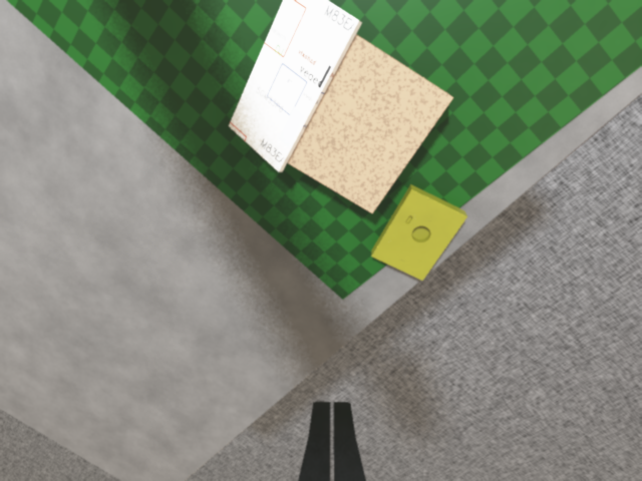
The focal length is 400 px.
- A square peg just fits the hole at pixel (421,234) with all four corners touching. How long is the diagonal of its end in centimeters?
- approximately 1.9 cm
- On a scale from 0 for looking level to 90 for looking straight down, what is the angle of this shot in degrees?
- approximately 63°
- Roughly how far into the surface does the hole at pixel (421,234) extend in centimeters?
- approximately 0.8 cm
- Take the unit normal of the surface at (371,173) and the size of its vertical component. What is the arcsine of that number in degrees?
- approximately 90°
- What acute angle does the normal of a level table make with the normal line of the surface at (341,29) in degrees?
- approximately 29°
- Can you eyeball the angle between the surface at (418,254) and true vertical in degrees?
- approximately 90°
